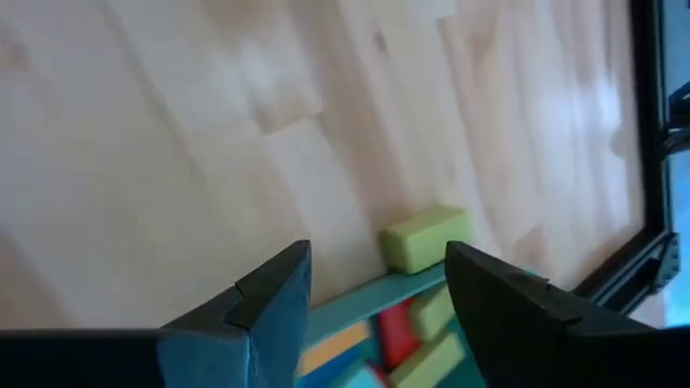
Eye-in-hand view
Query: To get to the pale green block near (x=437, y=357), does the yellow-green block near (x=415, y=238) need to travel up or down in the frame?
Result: down
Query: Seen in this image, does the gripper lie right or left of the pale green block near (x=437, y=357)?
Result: left
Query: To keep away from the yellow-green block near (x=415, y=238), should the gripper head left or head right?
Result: left
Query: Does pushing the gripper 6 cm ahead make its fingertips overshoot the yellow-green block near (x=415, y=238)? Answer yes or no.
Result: no
